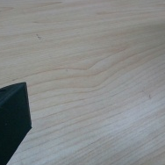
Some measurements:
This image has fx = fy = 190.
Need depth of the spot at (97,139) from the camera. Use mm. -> approx. 137 mm
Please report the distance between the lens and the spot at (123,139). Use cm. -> approx. 13.6 cm
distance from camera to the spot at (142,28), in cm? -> approx. 25.5 cm
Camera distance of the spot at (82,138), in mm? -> approx. 137 mm
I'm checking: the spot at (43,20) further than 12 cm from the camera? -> yes
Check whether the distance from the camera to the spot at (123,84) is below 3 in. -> no
